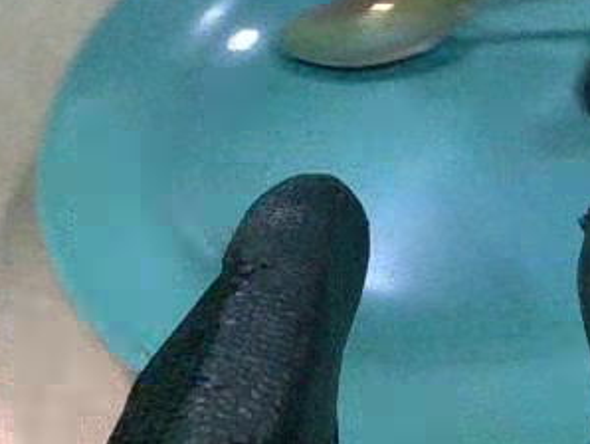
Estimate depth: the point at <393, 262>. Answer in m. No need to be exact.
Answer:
That's 0.20 metres.
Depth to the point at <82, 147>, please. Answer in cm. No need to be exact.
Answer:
Estimated at 22 centimetres.
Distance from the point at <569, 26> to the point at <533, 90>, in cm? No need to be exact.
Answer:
Close to 3 centimetres.
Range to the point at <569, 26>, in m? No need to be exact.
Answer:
The depth is 0.24 metres.
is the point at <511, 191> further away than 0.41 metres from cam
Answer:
No
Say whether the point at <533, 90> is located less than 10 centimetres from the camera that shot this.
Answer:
No
